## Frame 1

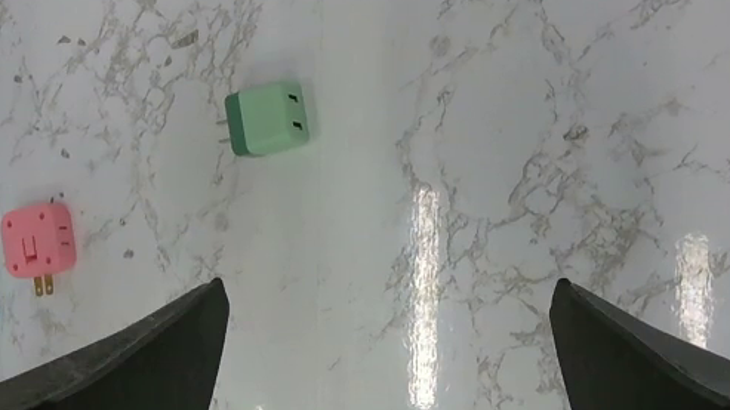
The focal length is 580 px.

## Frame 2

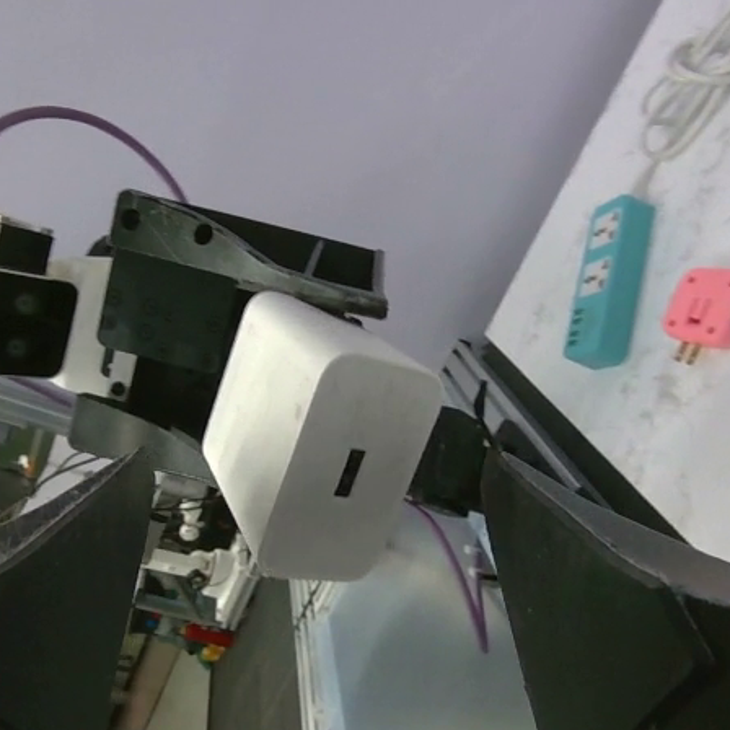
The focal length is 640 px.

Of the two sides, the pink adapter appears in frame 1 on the left.
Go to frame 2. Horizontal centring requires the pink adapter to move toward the left.
